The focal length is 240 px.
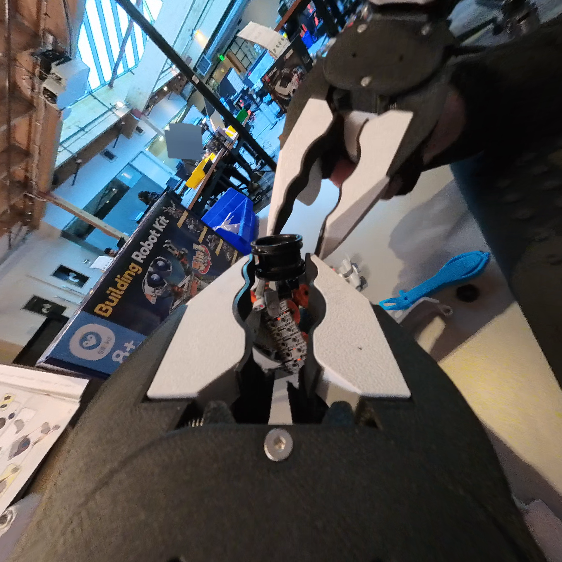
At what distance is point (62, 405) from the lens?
0.861 feet

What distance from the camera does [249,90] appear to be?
475.0 cm

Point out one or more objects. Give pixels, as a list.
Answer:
- blue bin (236, 217)

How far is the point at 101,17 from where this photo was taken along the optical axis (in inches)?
166.67

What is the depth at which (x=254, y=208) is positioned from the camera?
3.200 meters

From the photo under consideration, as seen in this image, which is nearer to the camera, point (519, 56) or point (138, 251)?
point (519, 56)

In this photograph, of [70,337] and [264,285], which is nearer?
[264,285]

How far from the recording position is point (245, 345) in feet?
0.250

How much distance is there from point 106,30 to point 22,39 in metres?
2.037

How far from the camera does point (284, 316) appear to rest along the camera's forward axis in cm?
25.2

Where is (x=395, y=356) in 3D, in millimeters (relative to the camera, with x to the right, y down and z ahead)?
(35, 23, 73)

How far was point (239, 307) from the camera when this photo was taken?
3.84 inches

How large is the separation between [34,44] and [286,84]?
4354 mm

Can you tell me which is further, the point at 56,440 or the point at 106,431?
the point at 56,440

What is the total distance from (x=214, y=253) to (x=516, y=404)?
0.463 m

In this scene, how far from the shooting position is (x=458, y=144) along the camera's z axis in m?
0.210

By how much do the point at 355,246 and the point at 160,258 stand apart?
31.6cm

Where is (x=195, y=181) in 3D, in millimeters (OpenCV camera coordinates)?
(-941, -1100, 2610)
